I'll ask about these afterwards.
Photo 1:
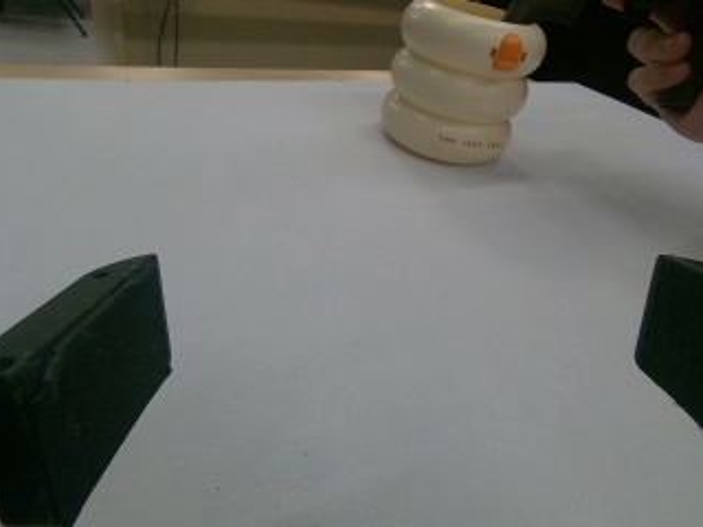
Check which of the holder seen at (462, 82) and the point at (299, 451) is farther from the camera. Looks like the holder seen at (462, 82).
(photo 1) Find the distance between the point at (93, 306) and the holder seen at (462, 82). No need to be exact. They're about 30 cm apart.
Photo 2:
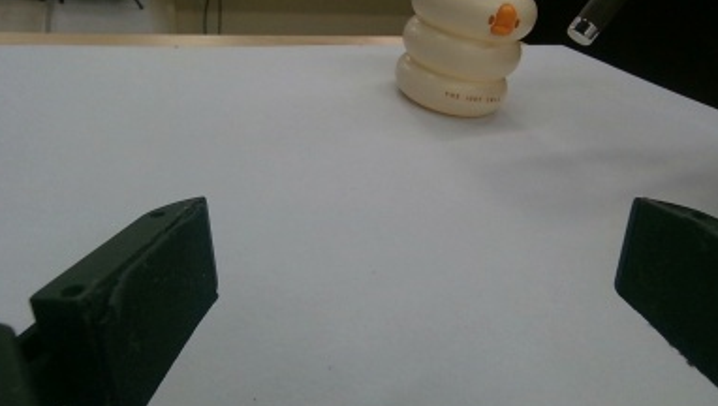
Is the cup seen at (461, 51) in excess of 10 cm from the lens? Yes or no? yes
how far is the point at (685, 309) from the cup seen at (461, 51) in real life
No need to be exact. Looks like 28 cm.
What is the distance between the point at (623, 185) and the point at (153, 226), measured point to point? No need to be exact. Close to 33 cm.
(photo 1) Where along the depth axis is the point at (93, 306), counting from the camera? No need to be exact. 7 cm.
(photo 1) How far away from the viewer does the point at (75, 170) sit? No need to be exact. About 26 cm.
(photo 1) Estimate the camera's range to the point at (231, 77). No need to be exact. It's roughly 46 cm from the lens.
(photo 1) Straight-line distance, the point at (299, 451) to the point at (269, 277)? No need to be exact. They're about 9 cm apart.
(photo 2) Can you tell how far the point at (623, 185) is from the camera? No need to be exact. About 30 cm.
